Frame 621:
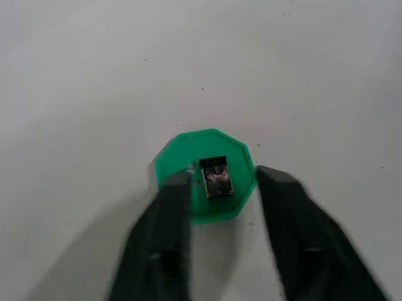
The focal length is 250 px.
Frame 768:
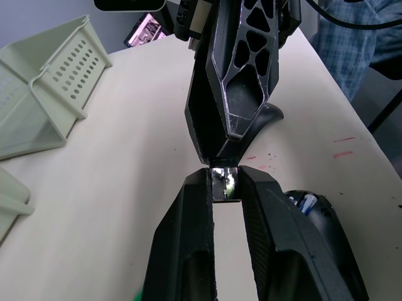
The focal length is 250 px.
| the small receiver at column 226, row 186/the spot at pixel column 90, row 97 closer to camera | small receiver at column 226, row 186 |
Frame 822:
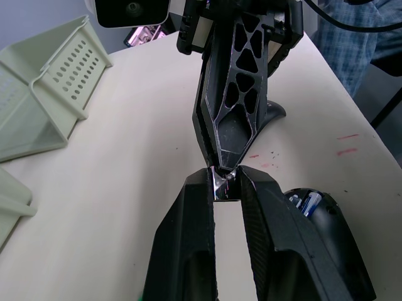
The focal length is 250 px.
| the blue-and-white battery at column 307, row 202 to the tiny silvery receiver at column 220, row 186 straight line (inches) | 6 |
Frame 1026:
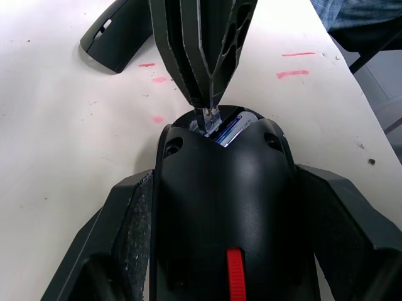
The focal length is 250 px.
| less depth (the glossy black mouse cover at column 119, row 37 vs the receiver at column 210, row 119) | receiver |
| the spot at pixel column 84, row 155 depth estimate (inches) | 5 |
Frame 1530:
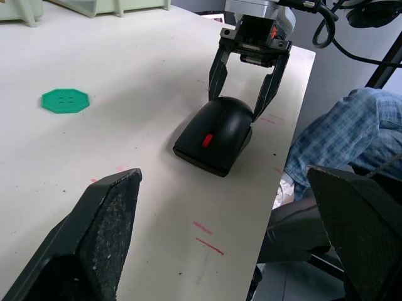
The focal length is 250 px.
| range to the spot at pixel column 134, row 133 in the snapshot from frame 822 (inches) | 16 |
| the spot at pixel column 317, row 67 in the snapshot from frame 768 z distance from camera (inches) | 15 |
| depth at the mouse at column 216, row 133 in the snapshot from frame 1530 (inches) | 10 |
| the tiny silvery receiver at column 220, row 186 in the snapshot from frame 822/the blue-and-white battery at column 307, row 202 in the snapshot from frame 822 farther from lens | blue-and-white battery |
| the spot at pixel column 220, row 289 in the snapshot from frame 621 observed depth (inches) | 4 |
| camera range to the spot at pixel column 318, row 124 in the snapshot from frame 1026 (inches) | 5 |
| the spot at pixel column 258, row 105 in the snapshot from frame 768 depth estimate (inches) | 4 |
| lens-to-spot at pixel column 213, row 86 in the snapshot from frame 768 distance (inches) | 3 |
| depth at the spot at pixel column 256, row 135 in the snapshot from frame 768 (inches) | 12 |
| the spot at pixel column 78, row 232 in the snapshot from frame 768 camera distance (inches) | 12 |
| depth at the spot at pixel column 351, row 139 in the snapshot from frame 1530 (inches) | 32 |
